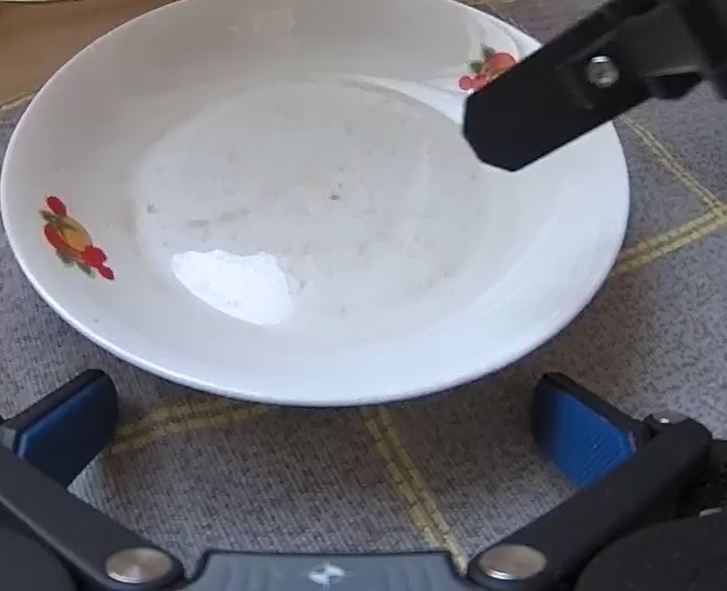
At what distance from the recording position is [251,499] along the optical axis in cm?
13.7

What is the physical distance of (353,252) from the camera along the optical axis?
179mm

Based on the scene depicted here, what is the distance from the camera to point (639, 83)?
93mm

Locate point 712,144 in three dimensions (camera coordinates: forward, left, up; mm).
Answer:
(229, -145, 58)

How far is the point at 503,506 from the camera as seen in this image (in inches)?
5.48

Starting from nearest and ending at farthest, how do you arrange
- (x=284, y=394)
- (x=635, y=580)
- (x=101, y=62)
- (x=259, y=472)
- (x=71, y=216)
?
(x=635, y=580), (x=284, y=394), (x=259, y=472), (x=71, y=216), (x=101, y=62)

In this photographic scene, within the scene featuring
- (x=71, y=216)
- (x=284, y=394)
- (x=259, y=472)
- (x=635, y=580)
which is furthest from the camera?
(x=71, y=216)

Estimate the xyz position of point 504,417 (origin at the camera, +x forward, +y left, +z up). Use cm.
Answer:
(15.4, -3.5, -3.0)

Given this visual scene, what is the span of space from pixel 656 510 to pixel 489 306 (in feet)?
0.30

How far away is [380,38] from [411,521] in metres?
0.17

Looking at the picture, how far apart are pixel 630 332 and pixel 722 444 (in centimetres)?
8.4

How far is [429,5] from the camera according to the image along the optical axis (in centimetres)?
22.0

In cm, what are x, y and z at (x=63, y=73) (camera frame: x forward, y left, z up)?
(18.2, 9.8, 7.1)

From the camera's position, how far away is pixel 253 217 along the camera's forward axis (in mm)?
185

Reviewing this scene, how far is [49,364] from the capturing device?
15.3cm

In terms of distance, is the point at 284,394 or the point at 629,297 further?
the point at 629,297

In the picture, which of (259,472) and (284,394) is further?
(259,472)

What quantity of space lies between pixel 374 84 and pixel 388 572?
196 mm

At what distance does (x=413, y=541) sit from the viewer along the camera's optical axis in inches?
5.25

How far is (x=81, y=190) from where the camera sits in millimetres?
173

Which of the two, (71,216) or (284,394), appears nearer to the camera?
(284,394)

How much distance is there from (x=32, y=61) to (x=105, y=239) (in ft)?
0.44

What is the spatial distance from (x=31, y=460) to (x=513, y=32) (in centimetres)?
20.0
